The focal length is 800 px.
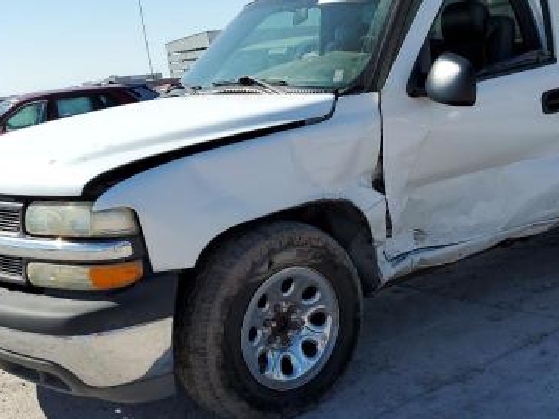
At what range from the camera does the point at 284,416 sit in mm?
3581

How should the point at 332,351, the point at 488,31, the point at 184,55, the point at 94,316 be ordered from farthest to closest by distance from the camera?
the point at 184,55
the point at 488,31
the point at 332,351
the point at 94,316

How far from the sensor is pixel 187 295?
335cm

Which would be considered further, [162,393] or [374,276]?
[374,276]

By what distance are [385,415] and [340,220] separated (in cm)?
93

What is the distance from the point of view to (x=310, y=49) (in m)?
4.25

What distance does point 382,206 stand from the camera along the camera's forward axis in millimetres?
3844

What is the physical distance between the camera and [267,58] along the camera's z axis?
448cm

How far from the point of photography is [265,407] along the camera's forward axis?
353cm

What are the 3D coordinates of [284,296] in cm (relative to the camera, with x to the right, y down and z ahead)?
(2, 38, 354)

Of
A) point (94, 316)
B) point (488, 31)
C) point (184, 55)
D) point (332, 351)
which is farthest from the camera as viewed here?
point (184, 55)

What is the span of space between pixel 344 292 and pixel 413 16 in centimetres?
141

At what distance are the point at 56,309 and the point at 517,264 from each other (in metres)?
3.62

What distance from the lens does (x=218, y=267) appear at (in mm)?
3323

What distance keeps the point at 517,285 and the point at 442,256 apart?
1.36 meters

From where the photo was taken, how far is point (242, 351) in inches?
135

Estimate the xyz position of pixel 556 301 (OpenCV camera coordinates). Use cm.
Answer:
(171, 57, 483)

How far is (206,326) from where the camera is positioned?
3.30 m

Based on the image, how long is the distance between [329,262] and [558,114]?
1.78m

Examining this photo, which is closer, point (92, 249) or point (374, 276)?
point (92, 249)

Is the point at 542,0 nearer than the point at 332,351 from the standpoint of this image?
No

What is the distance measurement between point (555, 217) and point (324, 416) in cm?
195

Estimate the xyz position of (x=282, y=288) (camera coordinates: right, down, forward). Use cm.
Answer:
(2, 35, 355)
